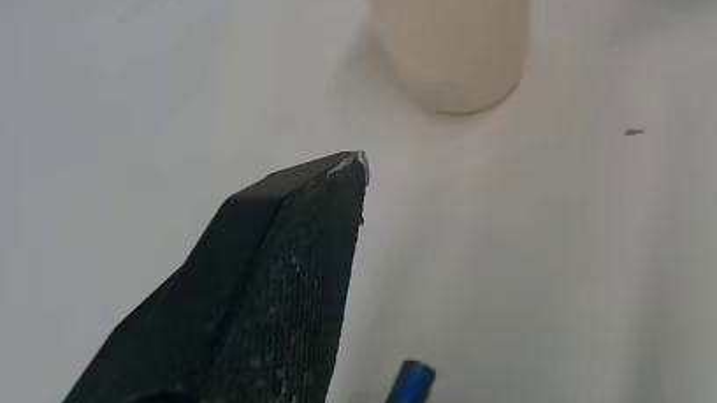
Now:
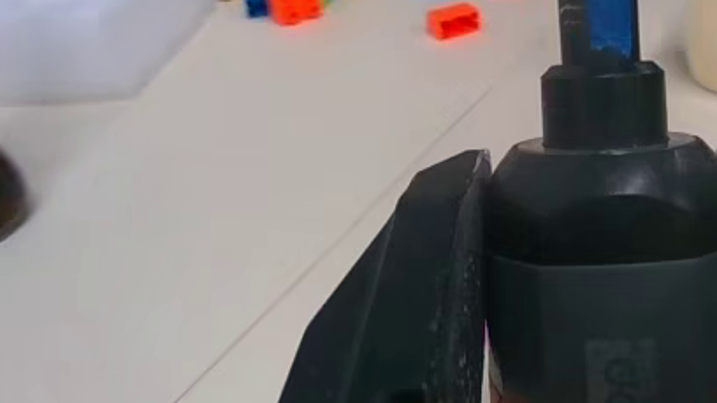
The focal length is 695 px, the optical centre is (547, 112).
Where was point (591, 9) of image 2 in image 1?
moved
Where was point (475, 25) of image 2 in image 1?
out of view
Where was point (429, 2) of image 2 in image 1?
out of view
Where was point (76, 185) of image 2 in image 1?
out of view
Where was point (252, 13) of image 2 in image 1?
out of view
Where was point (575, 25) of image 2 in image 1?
moved
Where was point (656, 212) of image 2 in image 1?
moved
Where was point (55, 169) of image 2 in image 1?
out of view
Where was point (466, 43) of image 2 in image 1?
out of view
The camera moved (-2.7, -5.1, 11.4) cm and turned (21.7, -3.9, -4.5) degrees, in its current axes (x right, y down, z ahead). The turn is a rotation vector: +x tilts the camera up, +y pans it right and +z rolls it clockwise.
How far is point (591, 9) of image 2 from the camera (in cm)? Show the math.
Same point in image 1: it moved, so can't triangulate
Estimated depth ≈ 8.2 cm
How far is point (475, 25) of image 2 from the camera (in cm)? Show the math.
Same point in image 1: out of view, so can't triangulate
Estimated depth ≈ 48.8 cm
